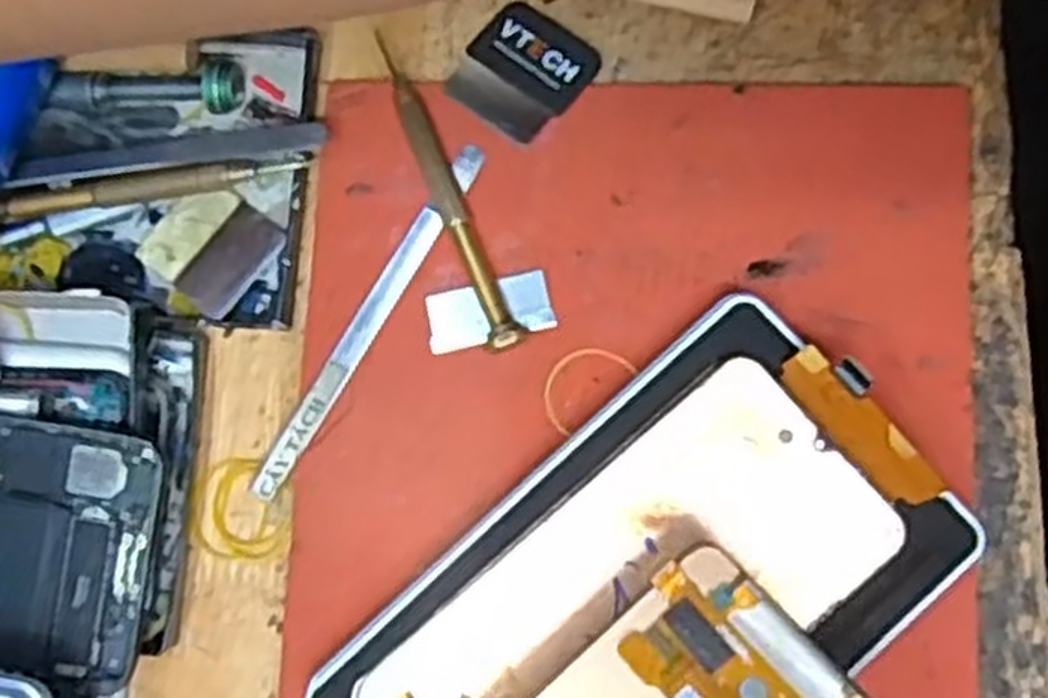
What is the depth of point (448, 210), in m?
0.354
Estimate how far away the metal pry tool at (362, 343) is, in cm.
36.1
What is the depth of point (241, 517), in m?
0.356
